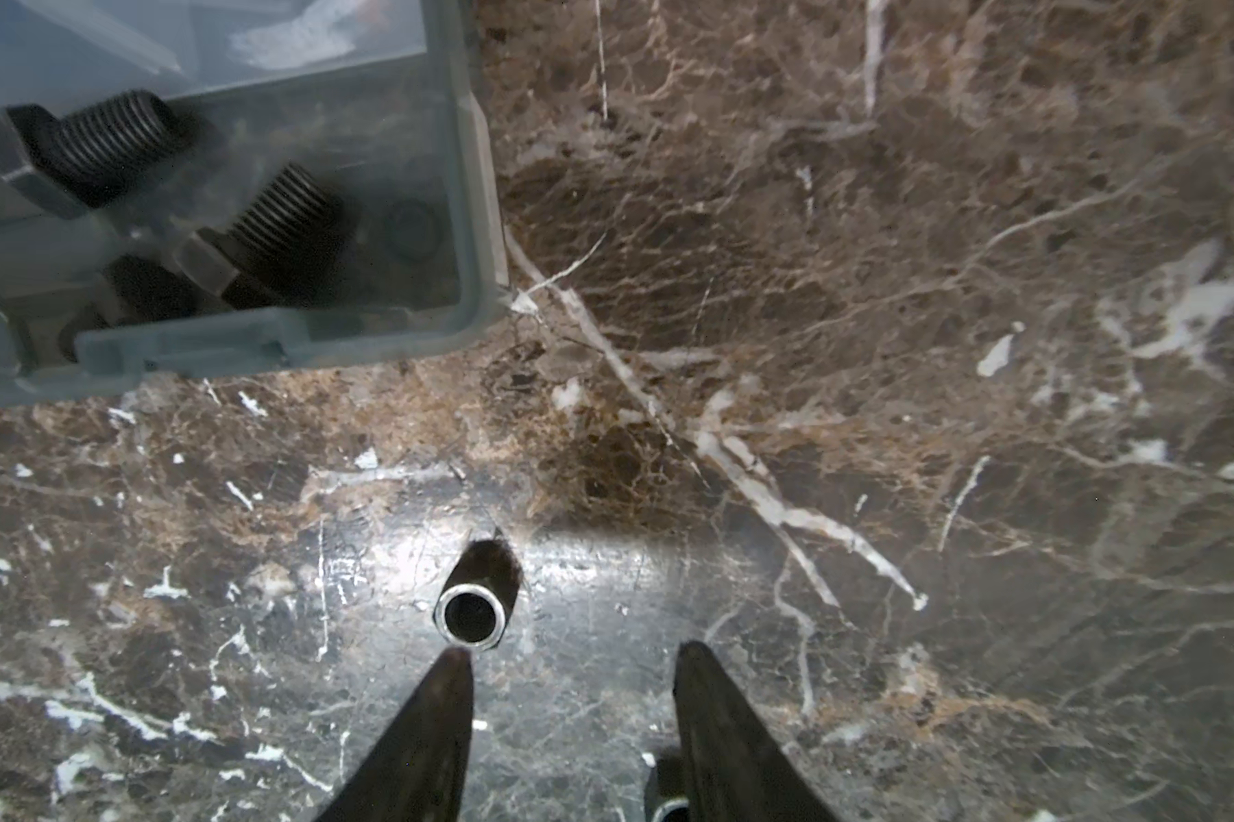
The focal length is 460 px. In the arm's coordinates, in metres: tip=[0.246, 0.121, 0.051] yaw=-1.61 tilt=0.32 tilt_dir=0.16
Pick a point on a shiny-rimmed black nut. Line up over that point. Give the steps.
Shiny-rimmed black nut: pixel (469, 611)
Going straight down, the gripper lands at: (585, 566)
Error right in the image ≈ -0.034 m
Error up in the image ≈ -0.009 m
Image right, in the arm's axes = (cos(yaw), sin(yaw)) = (cos(-1.61), sin(-1.61)) = (-0.039, -0.999)
Image up, in the arm's axes = (-sin(yaw), cos(yaw)) = (0.999, -0.039)
Move = error right × image right + error up × image up = -0.034 × (-0.039, -0.999) + (-0.009) × (0.999, -0.039) = (-0.008, 0.034) m
Target = tip + move = (0.246, 0.121) + (-0.008, 0.034) = (0.238, 0.155) m
Distance to move = √((-0.008)² + 0.034²) = 0.035 m
Lined up before moving (within 0.02 m)? 0.035 ≥ 0.02, so no
